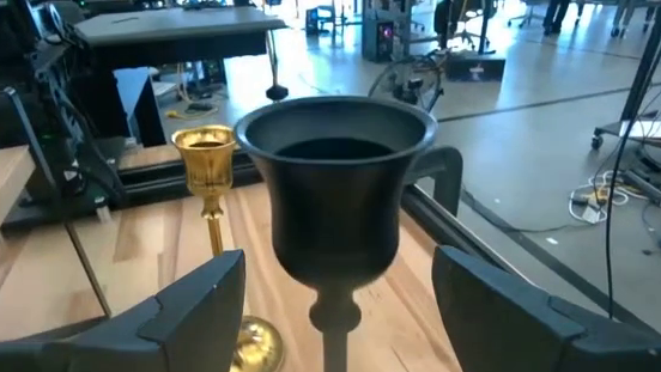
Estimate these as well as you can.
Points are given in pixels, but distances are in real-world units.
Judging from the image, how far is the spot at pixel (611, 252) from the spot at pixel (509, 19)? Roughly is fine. Around 4.6 m, point to point.
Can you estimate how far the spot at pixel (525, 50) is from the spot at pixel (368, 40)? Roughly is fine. Somewhere around 1.9 m.
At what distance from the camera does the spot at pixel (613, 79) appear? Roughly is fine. The spot at pixel (613, 79) sits about 3.7 m away.
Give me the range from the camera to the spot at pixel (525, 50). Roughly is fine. It's roughly 4.8 m from the lens.
